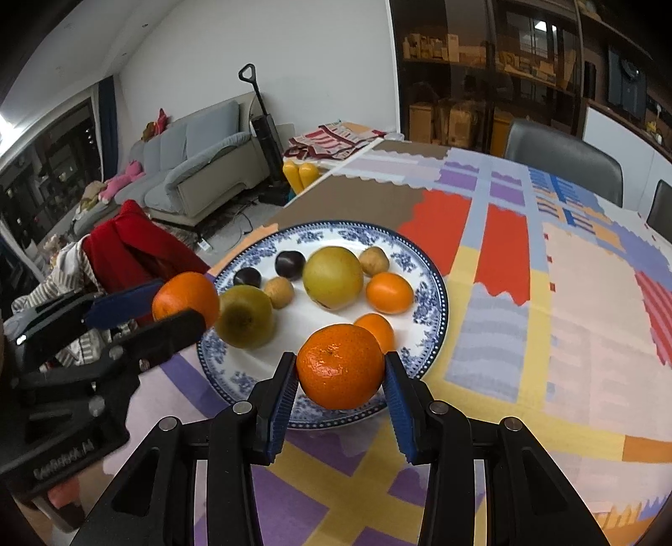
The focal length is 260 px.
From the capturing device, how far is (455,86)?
83.7cm

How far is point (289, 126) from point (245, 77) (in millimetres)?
528

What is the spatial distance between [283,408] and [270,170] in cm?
200.1

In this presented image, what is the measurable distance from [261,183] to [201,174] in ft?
2.269

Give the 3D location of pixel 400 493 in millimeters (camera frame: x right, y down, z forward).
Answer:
(36, 122, 116)

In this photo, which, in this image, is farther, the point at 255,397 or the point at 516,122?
the point at 516,122

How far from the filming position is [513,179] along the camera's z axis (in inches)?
14.50

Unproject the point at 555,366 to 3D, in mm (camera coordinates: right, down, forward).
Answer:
(174, 62, 148)

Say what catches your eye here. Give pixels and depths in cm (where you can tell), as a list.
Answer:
- yellow pear (333,277): 18.7 cm
- green apple (246,316): 17.4 cm
- patchwork cloth (580,319)
- red garment (126,248): 32.7 cm

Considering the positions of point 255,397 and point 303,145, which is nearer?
point 255,397

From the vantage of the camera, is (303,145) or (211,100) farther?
(211,100)

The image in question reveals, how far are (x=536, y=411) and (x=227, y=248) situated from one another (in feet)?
5.650

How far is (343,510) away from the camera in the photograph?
113 mm

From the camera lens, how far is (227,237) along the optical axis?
1.659 m

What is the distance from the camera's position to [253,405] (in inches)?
3.07

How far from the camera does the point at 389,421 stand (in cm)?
15.0

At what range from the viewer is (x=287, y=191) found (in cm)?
180.2

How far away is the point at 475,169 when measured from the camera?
15.61 inches
